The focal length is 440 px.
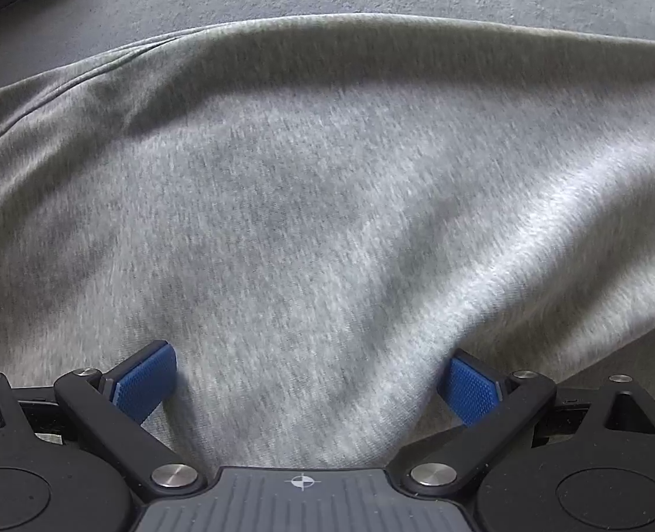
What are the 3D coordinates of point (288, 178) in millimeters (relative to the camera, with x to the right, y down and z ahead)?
(-16, -36, 180)

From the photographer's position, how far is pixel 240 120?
0.191 m

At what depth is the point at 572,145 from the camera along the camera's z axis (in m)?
0.208

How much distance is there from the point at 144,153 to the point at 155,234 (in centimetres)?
4.4

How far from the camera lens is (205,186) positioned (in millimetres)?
180

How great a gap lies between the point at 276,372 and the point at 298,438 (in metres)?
0.024

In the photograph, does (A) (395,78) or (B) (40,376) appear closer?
(B) (40,376)

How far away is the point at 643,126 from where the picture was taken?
0.220m

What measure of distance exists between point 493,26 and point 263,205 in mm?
172

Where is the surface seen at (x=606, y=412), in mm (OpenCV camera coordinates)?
(59, 31, 77)

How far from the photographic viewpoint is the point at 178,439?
0.142 m

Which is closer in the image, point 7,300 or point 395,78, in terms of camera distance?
point 7,300

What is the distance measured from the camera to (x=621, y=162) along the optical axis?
7.60 inches

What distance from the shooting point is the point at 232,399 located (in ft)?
0.478

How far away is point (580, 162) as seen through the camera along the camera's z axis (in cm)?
20.2

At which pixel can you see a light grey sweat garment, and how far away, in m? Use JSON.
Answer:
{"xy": [302, 211], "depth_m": 0.175}

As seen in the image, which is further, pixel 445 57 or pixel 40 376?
pixel 445 57

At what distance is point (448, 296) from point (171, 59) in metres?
0.172
